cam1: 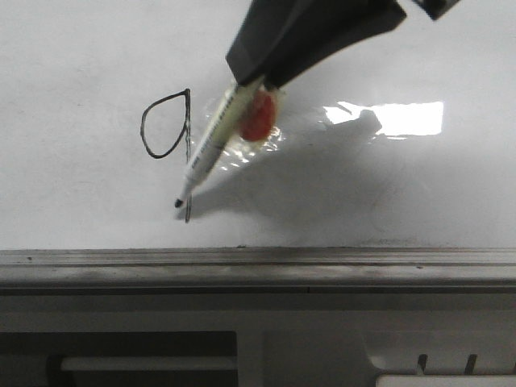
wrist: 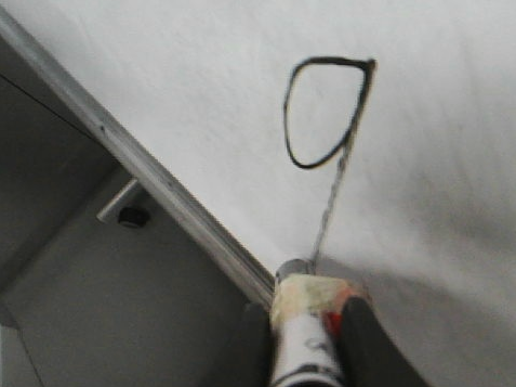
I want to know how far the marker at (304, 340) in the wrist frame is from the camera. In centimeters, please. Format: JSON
{"result_cm": 9.5}

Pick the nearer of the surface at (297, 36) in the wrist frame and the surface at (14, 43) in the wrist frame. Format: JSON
{"result": "surface at (297, 36) in the wrist frame"}

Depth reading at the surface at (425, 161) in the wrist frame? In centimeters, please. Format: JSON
{"result_cm": 16.4}

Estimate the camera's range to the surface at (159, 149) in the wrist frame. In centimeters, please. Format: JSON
{"result_cm": 28.3}

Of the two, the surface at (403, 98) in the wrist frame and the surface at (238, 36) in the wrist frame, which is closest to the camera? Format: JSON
{"result": "surface at (403, 98) in the wrist frame"}

